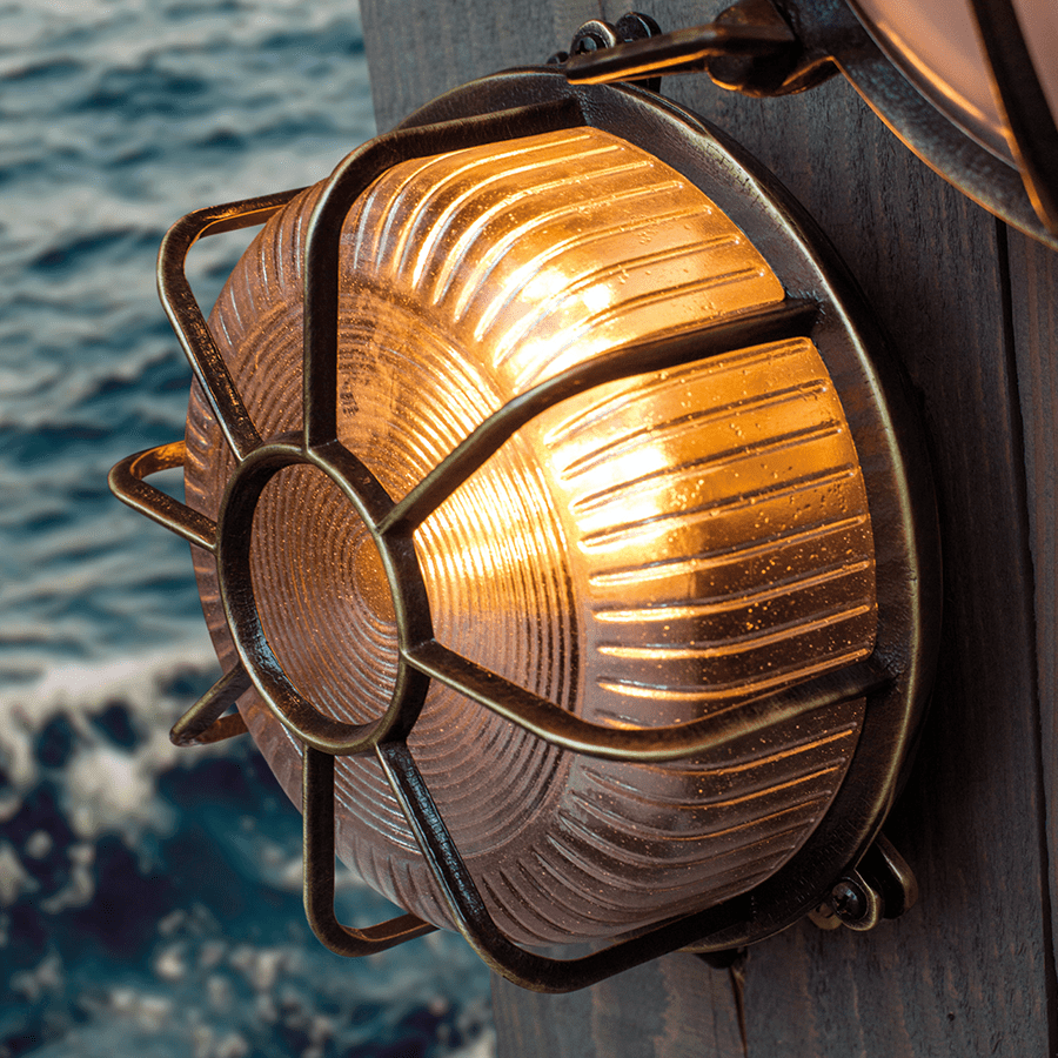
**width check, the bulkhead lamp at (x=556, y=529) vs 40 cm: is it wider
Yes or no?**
no

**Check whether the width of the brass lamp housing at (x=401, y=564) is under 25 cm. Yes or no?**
yes

